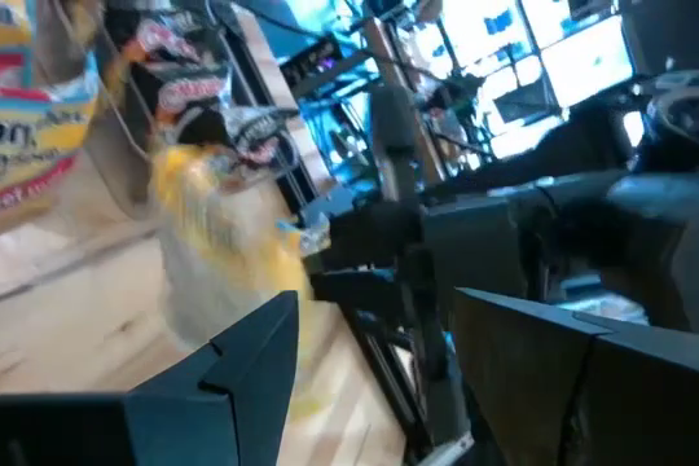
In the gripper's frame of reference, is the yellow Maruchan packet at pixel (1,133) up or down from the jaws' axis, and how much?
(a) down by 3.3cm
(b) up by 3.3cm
(b) up by 3.3cm

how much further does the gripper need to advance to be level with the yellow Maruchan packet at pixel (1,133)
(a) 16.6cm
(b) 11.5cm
(b) 11.5cm

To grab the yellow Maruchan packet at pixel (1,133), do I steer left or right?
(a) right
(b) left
(b) left

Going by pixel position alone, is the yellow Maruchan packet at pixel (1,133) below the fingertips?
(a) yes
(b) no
(b) no

